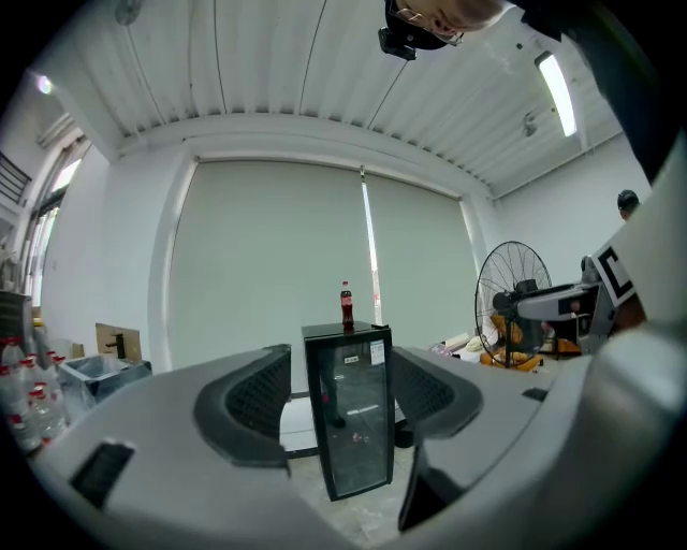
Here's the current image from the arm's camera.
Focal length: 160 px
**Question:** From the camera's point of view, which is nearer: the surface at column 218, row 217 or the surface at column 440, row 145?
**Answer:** surface at column 218, row 217

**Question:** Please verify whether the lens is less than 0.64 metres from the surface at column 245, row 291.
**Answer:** no

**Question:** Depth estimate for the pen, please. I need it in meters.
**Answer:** not in view

